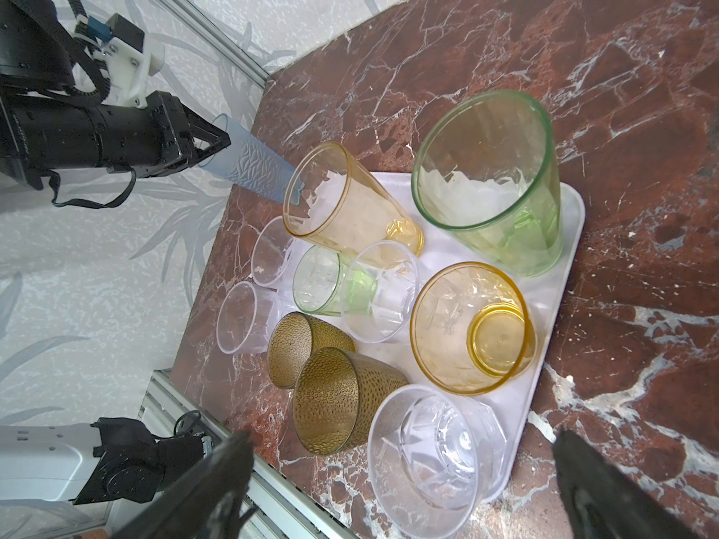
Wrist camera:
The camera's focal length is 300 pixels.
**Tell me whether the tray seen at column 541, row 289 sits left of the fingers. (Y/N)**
N

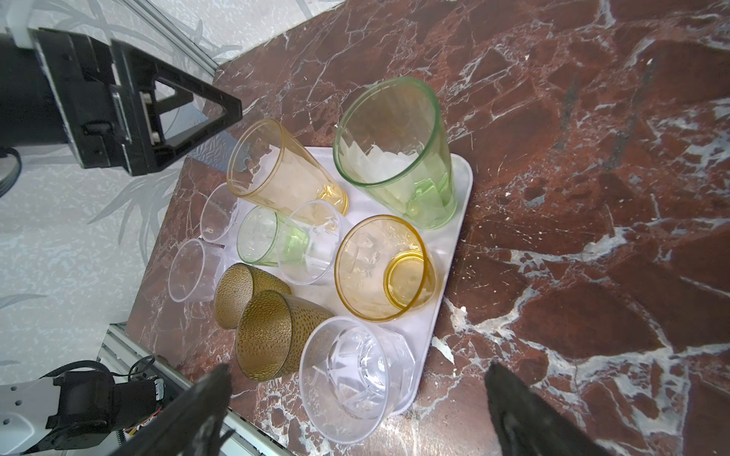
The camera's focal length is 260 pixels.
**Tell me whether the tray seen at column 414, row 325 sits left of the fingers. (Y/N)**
N

